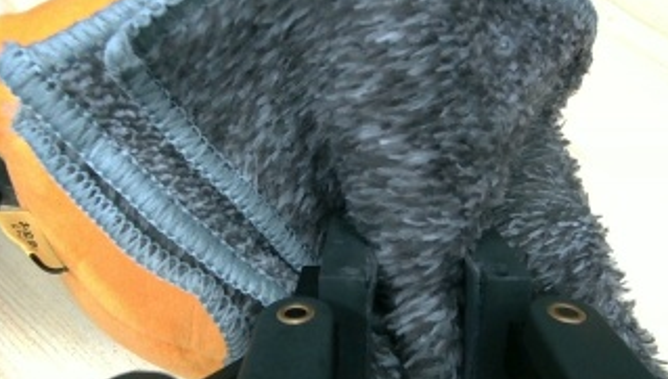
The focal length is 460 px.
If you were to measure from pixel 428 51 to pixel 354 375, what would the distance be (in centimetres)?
5.9

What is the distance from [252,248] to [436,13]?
5.6 cm

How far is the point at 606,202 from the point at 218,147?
172 millimetres

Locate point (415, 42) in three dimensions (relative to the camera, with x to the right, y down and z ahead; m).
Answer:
(0.015, -0.027, 0.084)

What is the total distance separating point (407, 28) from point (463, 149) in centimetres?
2.5

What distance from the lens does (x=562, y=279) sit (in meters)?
0.09

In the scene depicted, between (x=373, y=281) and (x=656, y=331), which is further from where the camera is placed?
(x=656, y=331)

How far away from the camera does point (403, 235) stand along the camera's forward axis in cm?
8.3

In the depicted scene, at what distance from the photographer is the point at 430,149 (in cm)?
8.4

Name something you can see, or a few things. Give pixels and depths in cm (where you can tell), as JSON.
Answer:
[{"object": "grey cloth", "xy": [415, 95], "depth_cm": 8.4}, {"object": "orange toy", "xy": [122, 283]}]

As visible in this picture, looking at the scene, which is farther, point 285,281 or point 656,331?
point 656,331

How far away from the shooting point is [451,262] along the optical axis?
8.1 centimetres

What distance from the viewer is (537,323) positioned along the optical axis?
6.5cm

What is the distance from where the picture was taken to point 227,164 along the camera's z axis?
8.9cm

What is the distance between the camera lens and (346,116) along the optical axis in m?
0.09

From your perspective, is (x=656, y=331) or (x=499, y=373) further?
(x=656, y=331)

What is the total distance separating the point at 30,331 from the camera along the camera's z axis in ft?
0.64

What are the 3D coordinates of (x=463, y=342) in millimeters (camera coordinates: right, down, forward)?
(24, 28, 80)
